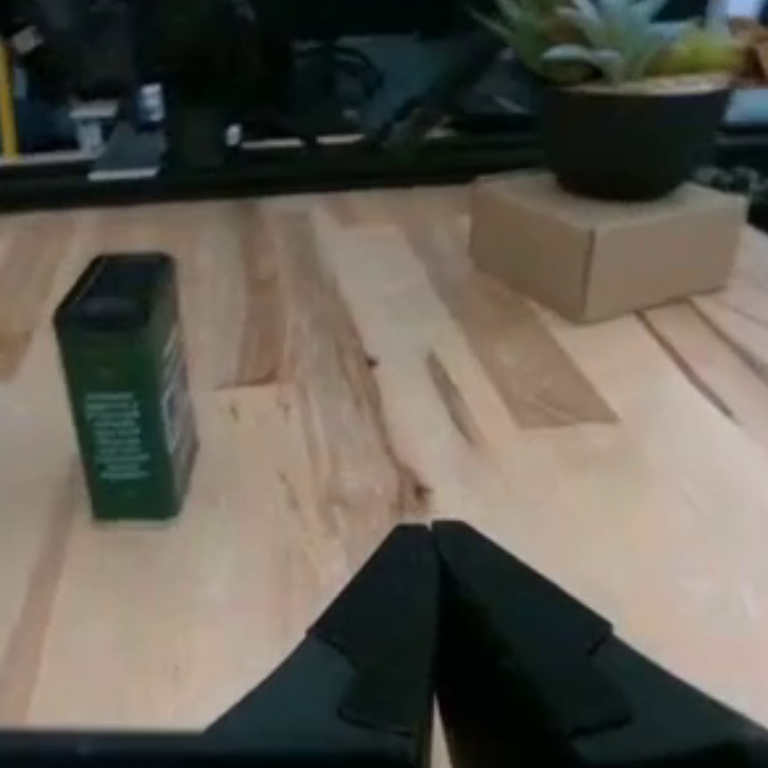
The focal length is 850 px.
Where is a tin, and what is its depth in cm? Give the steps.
Pixel: (124, 387)
Edges: (110, 252), (141, 519)
Size in the image = √((141 - 110)² + (519 - 252)²) = 269 px
Actual size ≈ 9.6 cm
Depth = focal length · actual size / size in the image = 850 · 9.6 / 269 = 30.3 cm
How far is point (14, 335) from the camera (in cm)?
45.3
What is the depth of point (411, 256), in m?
0.524
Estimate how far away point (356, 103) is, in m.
0.691
